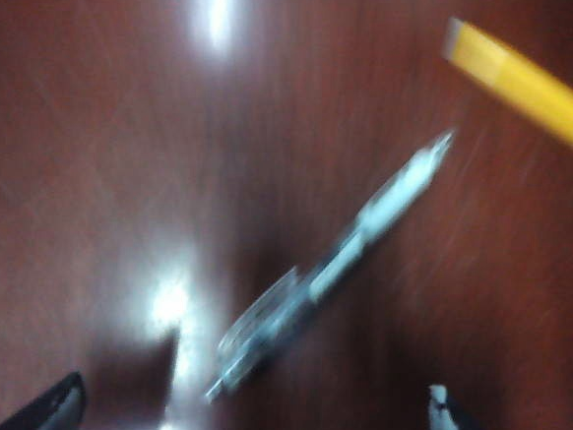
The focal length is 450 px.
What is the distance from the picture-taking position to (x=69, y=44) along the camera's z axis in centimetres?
19.1

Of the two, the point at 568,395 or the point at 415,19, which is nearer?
the point at 568,395

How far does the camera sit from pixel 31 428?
7.6cm

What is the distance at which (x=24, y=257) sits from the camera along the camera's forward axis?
17.2 centimetres

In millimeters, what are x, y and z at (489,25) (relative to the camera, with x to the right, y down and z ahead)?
(94, -88, 206)

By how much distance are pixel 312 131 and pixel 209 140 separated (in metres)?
0.044

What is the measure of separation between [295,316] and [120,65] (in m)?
0.126

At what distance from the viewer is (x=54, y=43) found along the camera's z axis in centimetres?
19.0

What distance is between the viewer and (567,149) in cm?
19.7

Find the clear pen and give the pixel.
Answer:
[330,265]

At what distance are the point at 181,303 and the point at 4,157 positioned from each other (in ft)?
0.296

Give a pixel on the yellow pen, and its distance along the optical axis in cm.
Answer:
(527, 88), 19.9 cm

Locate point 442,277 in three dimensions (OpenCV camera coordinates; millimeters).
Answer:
(64, 26, 181)

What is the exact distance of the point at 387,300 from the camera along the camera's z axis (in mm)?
178

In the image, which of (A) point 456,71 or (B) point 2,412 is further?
(A) point 456,71

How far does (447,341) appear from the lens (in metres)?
0.176

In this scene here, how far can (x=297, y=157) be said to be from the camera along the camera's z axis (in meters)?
0.188

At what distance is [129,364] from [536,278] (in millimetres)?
165
